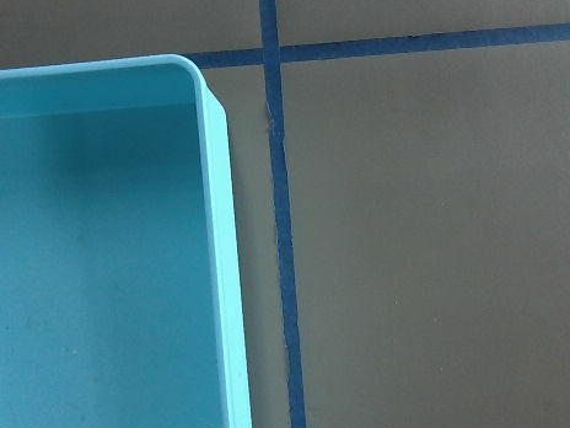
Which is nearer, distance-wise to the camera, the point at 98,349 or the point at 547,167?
the point at 547,167

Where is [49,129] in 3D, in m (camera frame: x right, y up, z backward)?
(-0.148, 0.053, -0.364)

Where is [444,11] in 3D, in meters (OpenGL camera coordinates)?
(0.097, 0.124, -0.338)

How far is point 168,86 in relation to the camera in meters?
0.306

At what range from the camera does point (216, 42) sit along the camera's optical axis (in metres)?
0.351

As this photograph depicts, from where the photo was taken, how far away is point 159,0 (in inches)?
13.83

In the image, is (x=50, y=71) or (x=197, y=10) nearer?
(x=50, y=71)

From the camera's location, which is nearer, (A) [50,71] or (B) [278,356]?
(A) [50,71]

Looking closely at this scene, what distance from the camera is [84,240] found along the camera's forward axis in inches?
14.56

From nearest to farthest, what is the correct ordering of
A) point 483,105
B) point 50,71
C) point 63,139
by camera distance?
point 50,71
point 483,105
point 63,139

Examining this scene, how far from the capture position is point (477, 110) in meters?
0.342

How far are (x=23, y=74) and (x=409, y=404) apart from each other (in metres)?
0.291

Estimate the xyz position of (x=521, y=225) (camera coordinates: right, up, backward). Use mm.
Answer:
(148, -7, -348)

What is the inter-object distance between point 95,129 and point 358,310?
20.1 cm

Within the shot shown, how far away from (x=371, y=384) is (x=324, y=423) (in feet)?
0.131

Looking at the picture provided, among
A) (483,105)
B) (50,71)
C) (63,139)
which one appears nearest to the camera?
(50,71)

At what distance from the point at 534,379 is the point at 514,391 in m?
0.015

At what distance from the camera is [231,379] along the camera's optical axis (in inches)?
11.69

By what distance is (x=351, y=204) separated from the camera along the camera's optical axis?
35.6cm

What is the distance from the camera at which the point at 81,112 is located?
0.361 meters

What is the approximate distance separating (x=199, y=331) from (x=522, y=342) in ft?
0.673

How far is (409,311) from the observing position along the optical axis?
36.0 centimetres

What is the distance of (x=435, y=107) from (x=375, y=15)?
68 mm
